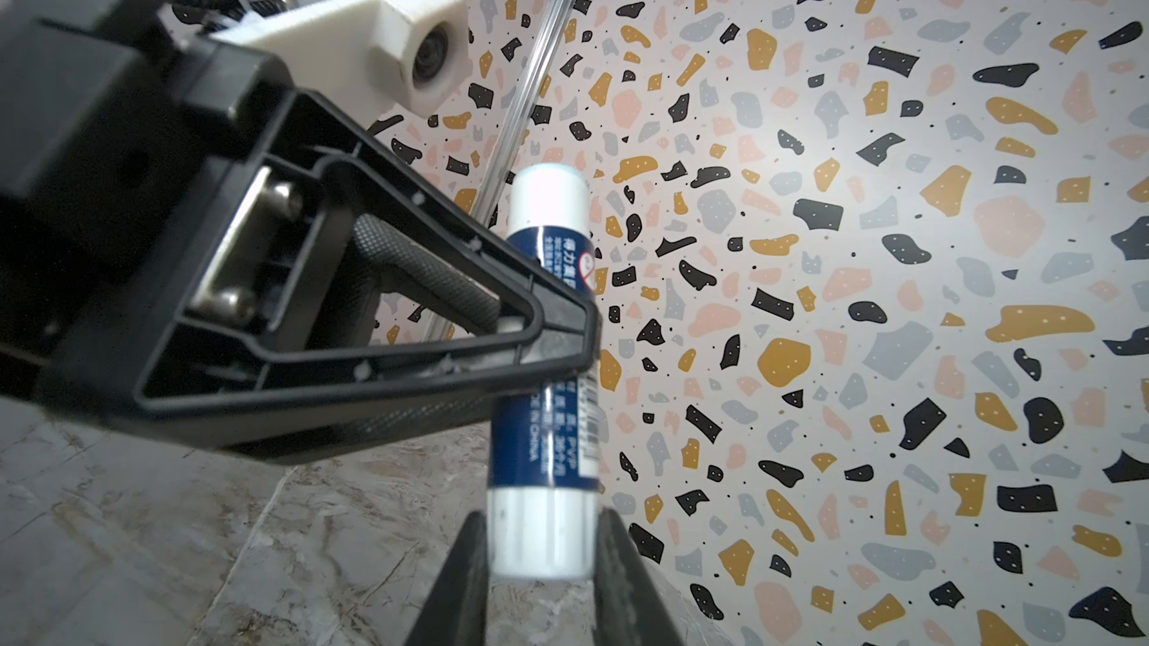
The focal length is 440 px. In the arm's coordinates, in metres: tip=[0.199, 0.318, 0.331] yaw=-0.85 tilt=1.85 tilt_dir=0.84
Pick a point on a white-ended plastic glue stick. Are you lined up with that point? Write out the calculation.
White-ended plastic glue stick: at (542, 443)
Spot straight below the gripper: (536, 532)
Gap right in the image ≈ -0.007 m
Gap up in the image ≈ -0.002 m
Image right, in the arm's axes = (cos(yaw), sin(yaw)) = (cos(-0.85), sin(-0.85)) = (0.660, -0.751)
Image up, in the arm's axes = (-sin(yaw), cos(yaw)) = (0.751, 0.660)
Move = gap right × image right + gap up × image up = -0.007 × (0.660, -0.751) + (-0.002) × (0.751, 0.660) = (-0.006, 0.004) m
Goal = tip + move = (0.199, 0.318) + (-0.006, 0.004) = (0.193, 0.322) m
Length of the move = √((-0.006)² + 0.004²) = 0.007 m
Lined up (within 0.02 m)? 0.007 < 0.02, so yes
